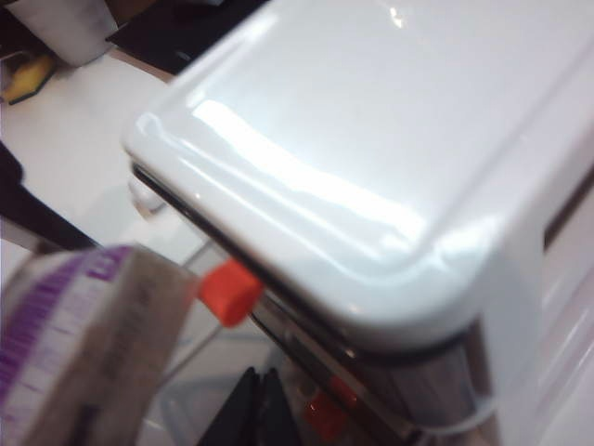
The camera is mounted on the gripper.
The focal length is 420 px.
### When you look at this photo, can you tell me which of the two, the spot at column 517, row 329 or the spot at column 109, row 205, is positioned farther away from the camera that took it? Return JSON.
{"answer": "spot at column 109, row 205"}

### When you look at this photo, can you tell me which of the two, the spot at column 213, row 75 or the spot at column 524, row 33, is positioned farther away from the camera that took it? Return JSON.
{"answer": "spot at column 213, row 75"}

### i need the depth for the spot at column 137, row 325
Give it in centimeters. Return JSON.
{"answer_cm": 10.2}

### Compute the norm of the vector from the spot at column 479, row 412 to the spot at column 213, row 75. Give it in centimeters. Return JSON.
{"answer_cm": 13.1}

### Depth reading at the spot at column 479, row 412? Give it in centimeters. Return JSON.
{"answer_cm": 10.0}

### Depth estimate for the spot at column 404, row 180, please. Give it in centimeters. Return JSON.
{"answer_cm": 8.5}

